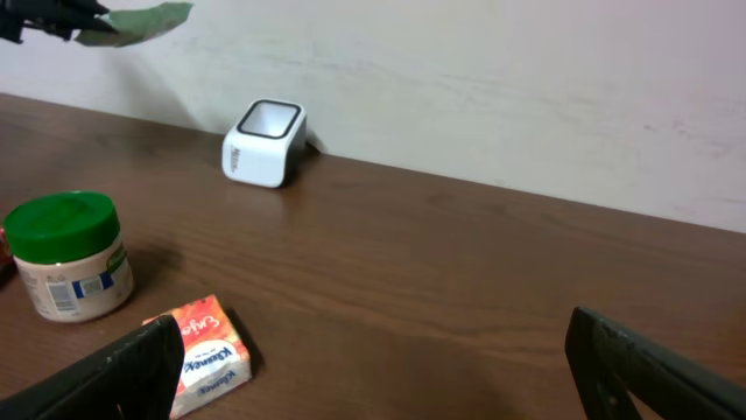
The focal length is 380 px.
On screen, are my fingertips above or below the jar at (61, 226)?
below

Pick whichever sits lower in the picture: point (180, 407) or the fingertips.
point (180, 407)

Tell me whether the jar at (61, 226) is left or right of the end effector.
left

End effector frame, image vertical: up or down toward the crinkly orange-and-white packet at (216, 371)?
down

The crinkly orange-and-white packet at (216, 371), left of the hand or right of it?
left

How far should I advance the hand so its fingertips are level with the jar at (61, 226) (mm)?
154

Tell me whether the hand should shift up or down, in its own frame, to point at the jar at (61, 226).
down

